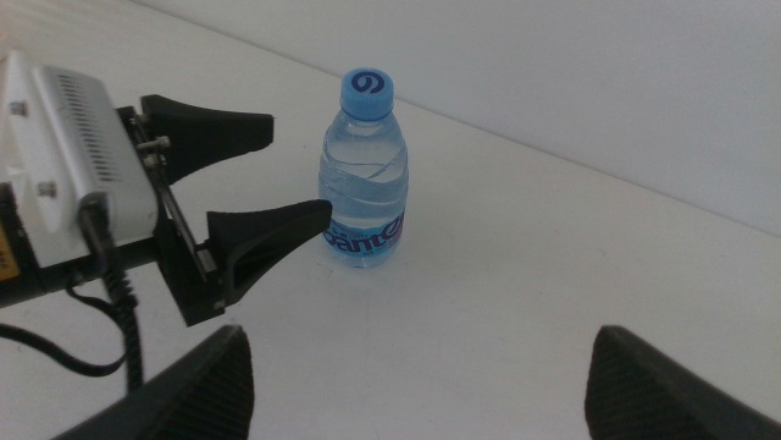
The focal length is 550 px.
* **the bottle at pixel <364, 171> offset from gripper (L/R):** 2.3 cm left
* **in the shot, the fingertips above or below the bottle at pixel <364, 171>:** below
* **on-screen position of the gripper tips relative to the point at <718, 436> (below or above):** above
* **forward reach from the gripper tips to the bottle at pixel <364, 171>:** 25.1 cm
